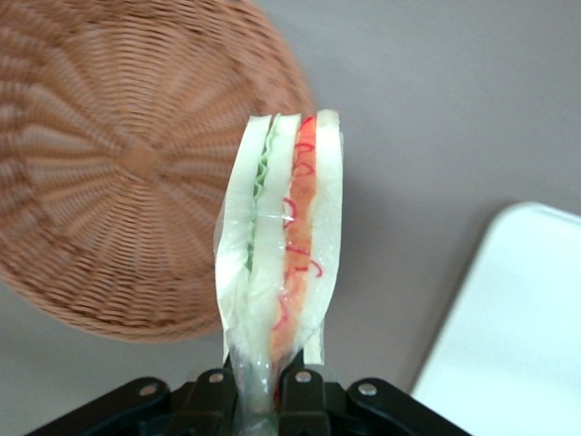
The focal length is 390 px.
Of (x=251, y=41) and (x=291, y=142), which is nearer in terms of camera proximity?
(x=291, y=142)

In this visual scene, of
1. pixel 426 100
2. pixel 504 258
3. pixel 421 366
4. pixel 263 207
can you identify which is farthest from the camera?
pixel 421 366

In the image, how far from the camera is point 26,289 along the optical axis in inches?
12.46

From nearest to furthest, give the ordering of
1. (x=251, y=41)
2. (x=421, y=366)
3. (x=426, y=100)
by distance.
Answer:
(x=251, y=41) → (x=426, y=100) → (x=421, y=366)

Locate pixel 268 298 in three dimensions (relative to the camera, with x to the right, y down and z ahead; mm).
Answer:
(-7, 27, 128)

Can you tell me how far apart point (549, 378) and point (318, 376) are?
1.190 feet

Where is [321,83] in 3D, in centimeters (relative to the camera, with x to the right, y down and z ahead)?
(2.5, -10.8, 31.1)

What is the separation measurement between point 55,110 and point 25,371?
27.3 cm

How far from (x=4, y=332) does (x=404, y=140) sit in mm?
429

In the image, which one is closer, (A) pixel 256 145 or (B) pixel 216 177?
(A) pixel 256 145

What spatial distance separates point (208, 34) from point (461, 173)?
232 mm

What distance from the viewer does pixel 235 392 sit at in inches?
4.42

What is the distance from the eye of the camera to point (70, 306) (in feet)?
1.066

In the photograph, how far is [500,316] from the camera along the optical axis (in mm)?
350

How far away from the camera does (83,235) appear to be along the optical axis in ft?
1.137

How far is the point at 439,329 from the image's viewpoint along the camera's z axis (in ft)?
1.178

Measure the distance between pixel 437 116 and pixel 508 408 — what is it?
0.979ft

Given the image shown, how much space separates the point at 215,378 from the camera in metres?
0.116

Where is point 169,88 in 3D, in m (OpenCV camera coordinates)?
(-0.096, -0.103, 0.308)

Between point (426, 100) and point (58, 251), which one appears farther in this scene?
point (58, 251)

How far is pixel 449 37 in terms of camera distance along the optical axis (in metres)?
0.296

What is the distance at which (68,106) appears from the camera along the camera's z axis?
1.047 feet

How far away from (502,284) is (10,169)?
44.1 cm
